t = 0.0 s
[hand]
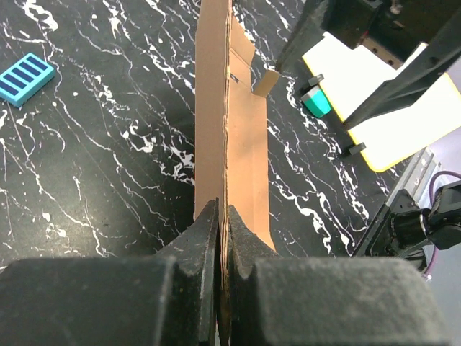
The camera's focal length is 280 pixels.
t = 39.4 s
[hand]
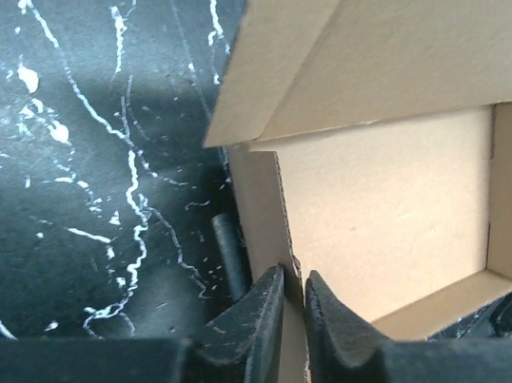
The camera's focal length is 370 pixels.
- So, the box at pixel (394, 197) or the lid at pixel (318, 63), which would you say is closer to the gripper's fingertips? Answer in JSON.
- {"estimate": "lid"}
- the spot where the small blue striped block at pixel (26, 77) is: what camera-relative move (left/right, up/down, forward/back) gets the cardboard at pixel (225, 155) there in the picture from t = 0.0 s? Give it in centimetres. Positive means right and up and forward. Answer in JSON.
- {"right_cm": -21.2, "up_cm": 9.5, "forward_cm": 17.5}
